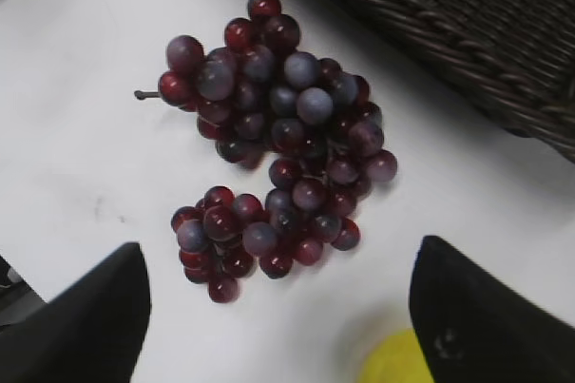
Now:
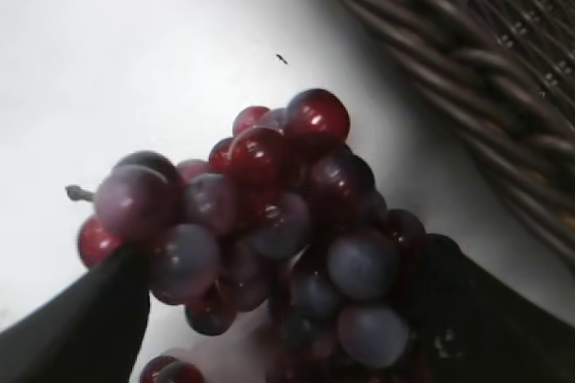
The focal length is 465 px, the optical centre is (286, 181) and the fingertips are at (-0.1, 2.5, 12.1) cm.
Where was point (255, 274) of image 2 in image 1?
[253, 100]
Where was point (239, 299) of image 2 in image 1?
[248, 130]
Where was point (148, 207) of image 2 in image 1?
[192, 51]
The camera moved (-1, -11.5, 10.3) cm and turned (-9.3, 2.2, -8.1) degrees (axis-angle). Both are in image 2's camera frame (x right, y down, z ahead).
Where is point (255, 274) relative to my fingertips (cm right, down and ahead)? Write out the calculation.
Match in image 1: (253, 100)
Lens distortion: small
With the camera's turn undone = (253, 100) rotated by (9.3, -2.2, 8.1) degrees = (251, 14)
Disparity in y = 14 − 274 = -260 px
Pixels from centre = 14 − 181 = -167 px
Depth = (focal length × move down − pixels from centre × move ahead) ÷ disparity = (465 × (-11.5) − (-167) × 10.3) ÷ (-260) = (-5347.5 − (-1720.1)) ÷ (-260) = -3627.4 ÷ (-260) = 14.0 cm
Right of the camera = (x − centre x) × depth ÷ focal length = (255 − 286) × 14.0 ÷ 465 = -0.9 cm
Down from the camera = (y − centre y) × depth ÷ focal length = (274 − 181) × 14.0 ÷ 465 = 2.8 cm
From the fingertips = (right, down, depth) − fingertips = (-0.9, 2.8, 14.0) − (-0.1, 2.5, 12.1) = (-0.8, 0.3, 1.9) cm
Would closing now pinch that exact spot? no
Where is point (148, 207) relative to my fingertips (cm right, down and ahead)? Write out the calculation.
Match in image 1: (192, 51)
Lens distortion: small
With the camera's turn undone = (192, 51) rotated by (9.3, -2.2, 8.1) degrees = (193, -51)
Disparity in y = -51 − 207 = -258 px
Pixels from centre = -51 − 181 = -232 px
Depth = (focal length × move down − pixels from centre × move ahead) ÷ disparity = (465 × (-11.5) − (-232) × 10.3) ÷ (-258) = (-5347.5 − (-2389.6)) ÷ (-258) = -2957.9 ÷ (-258) = 11.5 cm
Right of the camera = (x − centre x) × depth ÷ focal length = (148 − 286) × 11.5 ÷ 465 = -3.4 cm
Down from the camera = (y − centre y) × depth ÷ focal length = (207 − 181) × 11.5 ÷ 465 = 0.6 cm
From the fingertips = (right, down, depth) − fingertips = (-3.4, 0.6, 11.5) − (-0.1, 2.5, 12.1) = (-3.3, -1.9, -0.6) cm
Would closing now pinch that exact spot? no
